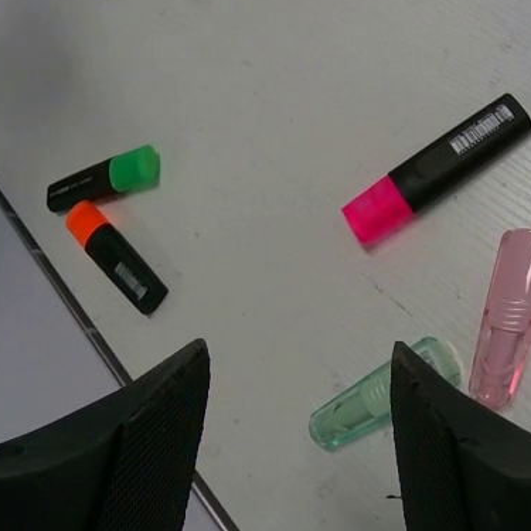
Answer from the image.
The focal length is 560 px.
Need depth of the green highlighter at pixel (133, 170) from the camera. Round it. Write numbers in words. thirty-eight centimetres
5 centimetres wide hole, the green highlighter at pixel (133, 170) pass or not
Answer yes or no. yes
